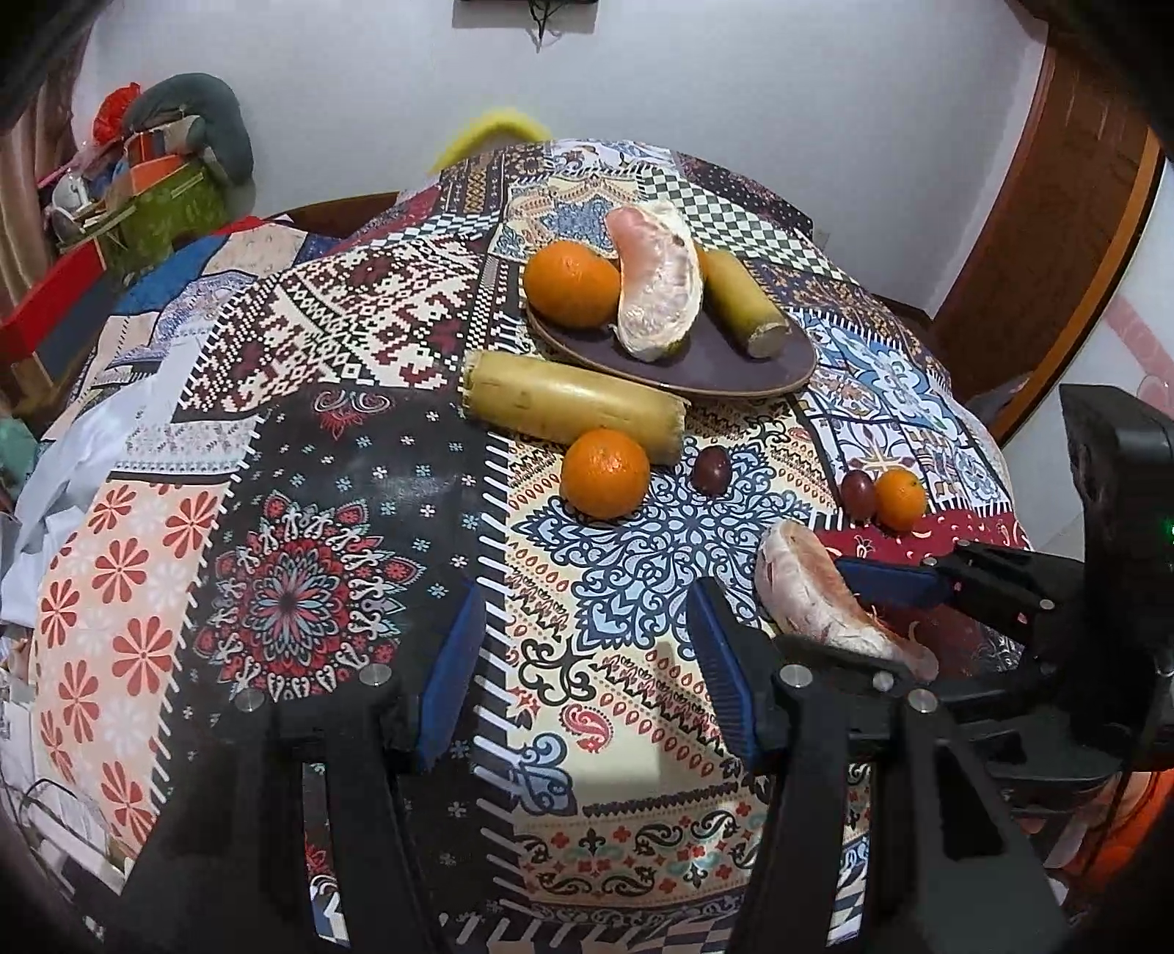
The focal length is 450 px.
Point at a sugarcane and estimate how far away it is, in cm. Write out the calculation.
Pixel: (540, 398)
Edge pixels: (462, 380), (683, 433)
Apparent size = √((683 - 462)² + (433 - 380)²) = 227 px
Actual size ≈ 10.2 cm
Distance = focal length × actual size / apparent size = 450 × 10.2 / 227 = 20.2 cm
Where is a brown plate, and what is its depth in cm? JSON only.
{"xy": [711, 365], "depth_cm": 26.5}
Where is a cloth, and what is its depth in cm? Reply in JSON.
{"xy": [588, 809], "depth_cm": 10.4}
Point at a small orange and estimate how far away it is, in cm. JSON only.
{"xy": [899, 488], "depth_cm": 19.3}
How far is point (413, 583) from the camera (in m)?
0.148
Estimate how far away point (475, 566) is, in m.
0.162
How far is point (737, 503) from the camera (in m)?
0.204
